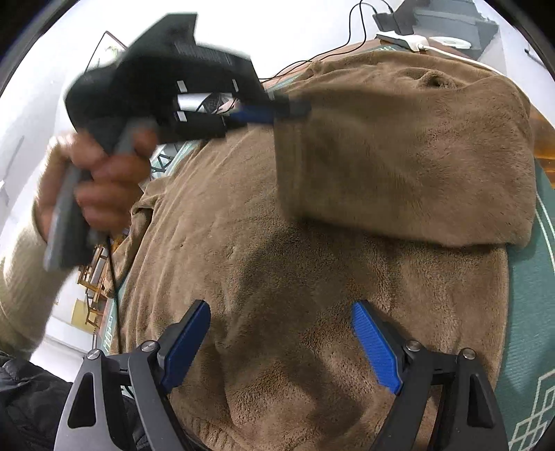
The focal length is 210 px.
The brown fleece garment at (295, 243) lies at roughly 166 millimeters from the camera.
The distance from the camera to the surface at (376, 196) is 141 millimeters.
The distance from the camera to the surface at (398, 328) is 97 millimeters.
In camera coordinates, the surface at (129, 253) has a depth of 414 millimeters.
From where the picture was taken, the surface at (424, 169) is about 125 millimeters away.
